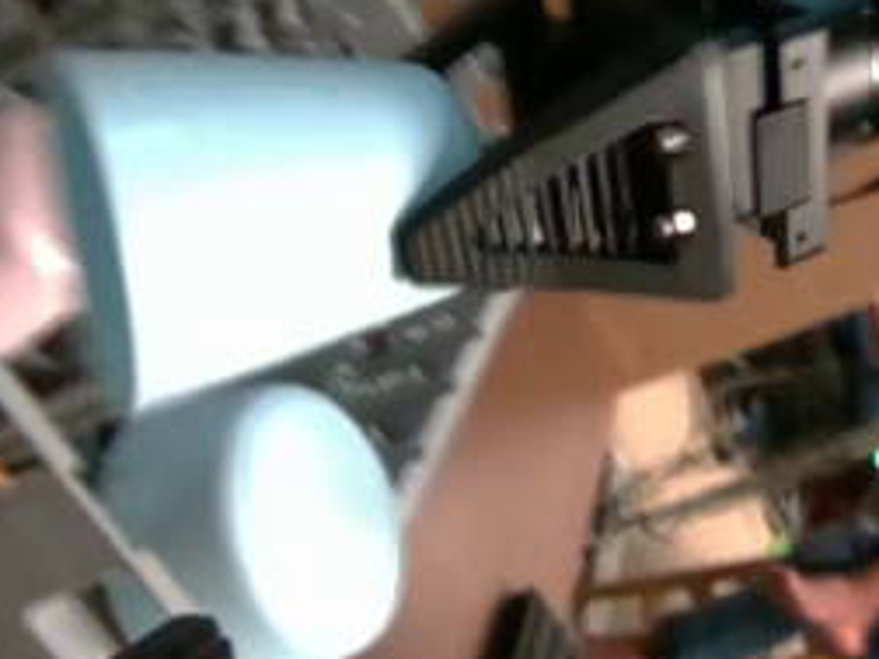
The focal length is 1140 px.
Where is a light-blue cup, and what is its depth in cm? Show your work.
Location: (252, 162)
Opposite edges: (73, 236), (440, 185)
Apparent span = √((440 - 73)² + (236 - 185)²) = 371 px
Real span ≈ 7.2 cm
Distance from the camera = focal length · real span / apparent span = 1140 · 7.2 / 371 = 22.1 cm
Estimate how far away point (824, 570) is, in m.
1.854
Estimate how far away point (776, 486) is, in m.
2.833
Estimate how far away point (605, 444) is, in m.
0.911
